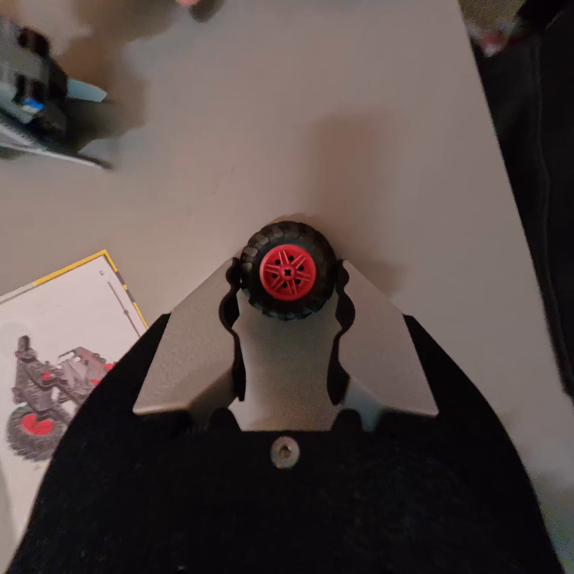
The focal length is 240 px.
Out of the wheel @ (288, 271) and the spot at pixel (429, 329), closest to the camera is the wheel @ (288, 271).
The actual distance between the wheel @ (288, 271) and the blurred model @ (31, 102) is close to 12.0 centimeters.
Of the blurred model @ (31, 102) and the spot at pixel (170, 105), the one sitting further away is the spot at pixel (170, 105).
